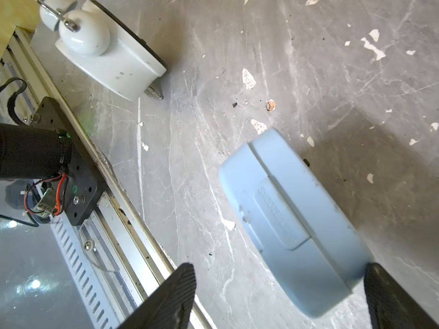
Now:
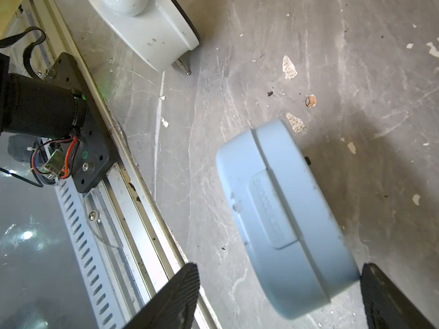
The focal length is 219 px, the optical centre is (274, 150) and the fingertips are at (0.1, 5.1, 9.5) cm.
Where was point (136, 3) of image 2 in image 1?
[99, 44]
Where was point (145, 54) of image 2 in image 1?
[115, 87]
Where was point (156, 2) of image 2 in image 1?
[118, 40]
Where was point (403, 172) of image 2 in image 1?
[356, 156]
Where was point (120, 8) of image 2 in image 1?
[86, 50]
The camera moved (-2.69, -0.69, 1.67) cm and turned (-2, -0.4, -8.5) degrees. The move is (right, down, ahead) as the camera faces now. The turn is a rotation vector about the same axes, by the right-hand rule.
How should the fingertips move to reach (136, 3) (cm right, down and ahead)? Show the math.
In image 1: (99, 44)
Lens distortion: small
Corrected for the turn = (99, 44) rotated by (2, 0.4, 8.5) degrees = (116, 10)
Shift in x = 116 - 136 = -20 px
Pixels from centre = 116 - 274 = -158 px
Depth = (focal length × move right - pixels from centre × move ahead) / shift = (219 × (-2.69) - (-158) × 1.67) / (-20) = (-589.11 - (-263.86)) / (-20) = -325.25 / (-20) = 16.3 cm
Right of the camera ≈ -10.4 cm
Down from the camera ≈ -10.3 cm
From the fingertips = (right, down, depth) - fingertips = (-10.4, -10.3, 16.3) - (0.1, 5.1, 9.5) = (-10.5, -15.4, 6.8) cm
If I closed now, would that point be between the fingertips? no
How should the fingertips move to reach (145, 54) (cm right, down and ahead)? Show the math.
In image 1: (115, 87)
Lens distortion: small
Corrected for the turn = (115, 87) rotated by (2, 0.4, 8.5) degrees = (127, 56)
Shift in x = 127 - 145 = -18 px
Pixels from centre = 127 - 274 = -147 px
Depth = (focal length × move right - pixels from centre × move ahead) / shift = (219 × (-2.69) - (-147) × 1.67) / (-18) = (-589.11 - (-245.49)) / (-18) = -343.62 / (-18) = 19.1 cm
Right of the camera ≈ -11.4 cm
Down from the camera ≈ -7.9 cm
From the fingertips = (right, down, depth) - fingertips = (-11.4, -7.9, 19.1) - (0.1, 5.1, 9.5) = (-11.5, -13.0, 9.6) cm
If I closed now, would that point be between the fingertips? no
